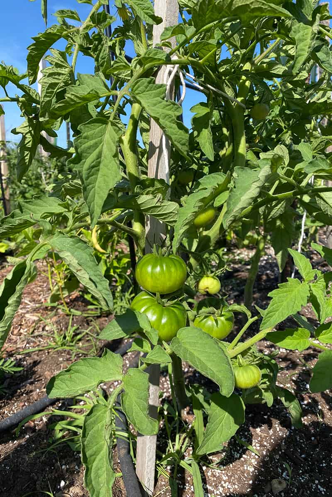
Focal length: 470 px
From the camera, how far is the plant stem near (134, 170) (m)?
0.614 meters.
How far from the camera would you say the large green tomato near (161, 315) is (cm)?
57.8 centimeters.
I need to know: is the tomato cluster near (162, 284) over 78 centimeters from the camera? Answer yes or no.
No.
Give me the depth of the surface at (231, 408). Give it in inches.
26.5 inches.
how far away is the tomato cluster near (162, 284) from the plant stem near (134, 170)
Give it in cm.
15.3 centimeters.
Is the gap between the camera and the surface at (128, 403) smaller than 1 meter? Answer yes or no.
Yes.
